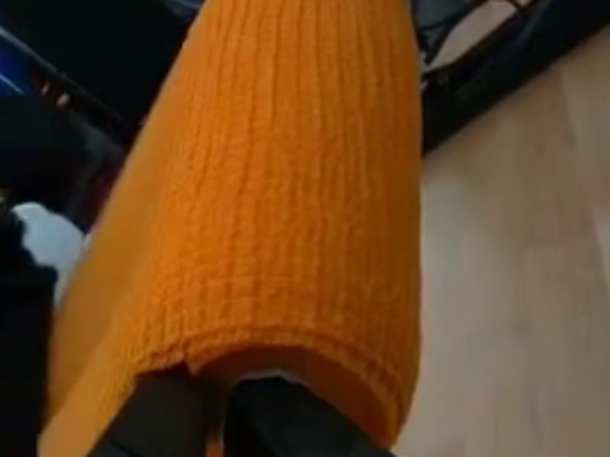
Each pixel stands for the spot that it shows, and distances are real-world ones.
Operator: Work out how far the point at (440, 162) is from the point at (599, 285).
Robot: 229mm
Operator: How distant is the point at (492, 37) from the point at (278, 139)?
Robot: 550mm
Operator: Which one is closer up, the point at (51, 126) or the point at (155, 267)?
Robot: The point at (155, 267)
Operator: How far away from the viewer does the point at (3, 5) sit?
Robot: 3874mm
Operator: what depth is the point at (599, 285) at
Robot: 409mm
